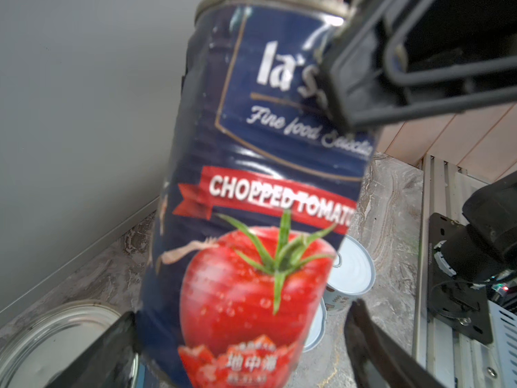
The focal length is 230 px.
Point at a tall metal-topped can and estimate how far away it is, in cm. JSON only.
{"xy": [262, 186], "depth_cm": 5.9}
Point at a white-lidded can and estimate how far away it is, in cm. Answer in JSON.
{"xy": [351, 280], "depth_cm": 25.4}
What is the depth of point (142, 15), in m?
0.21
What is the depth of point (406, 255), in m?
0.36
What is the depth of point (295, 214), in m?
0.06
